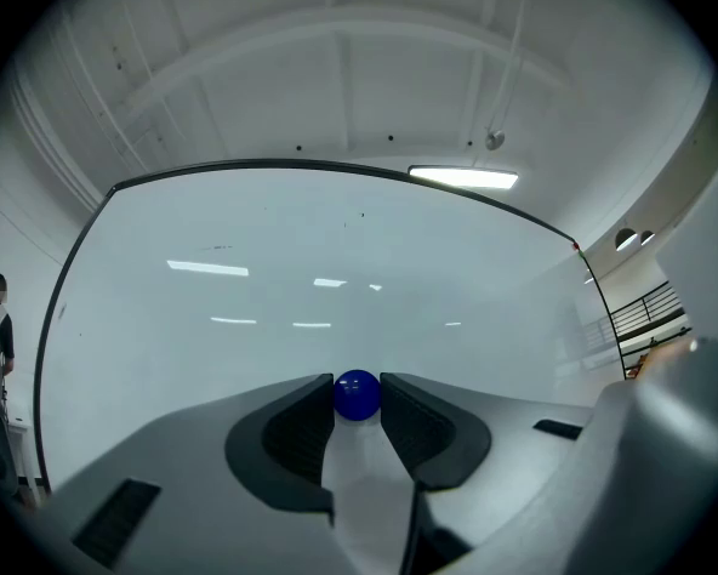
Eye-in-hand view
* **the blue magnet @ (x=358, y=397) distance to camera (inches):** 4.2
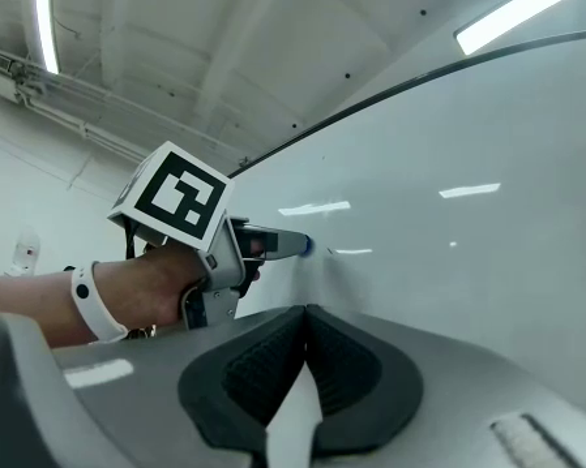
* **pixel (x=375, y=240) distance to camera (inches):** 8.5
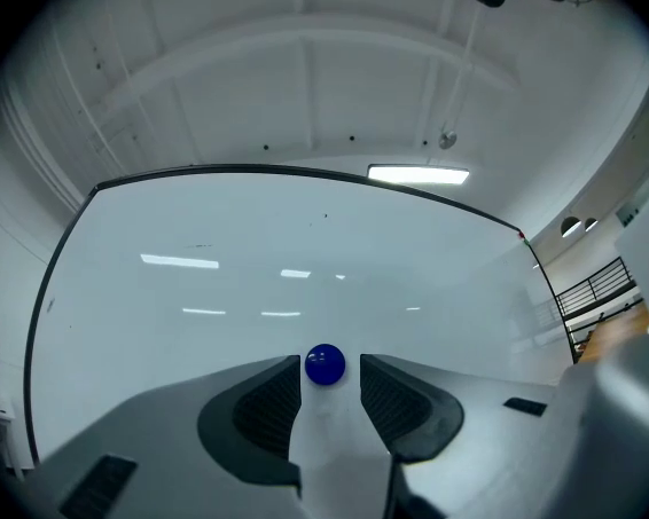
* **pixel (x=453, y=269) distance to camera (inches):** 7.9
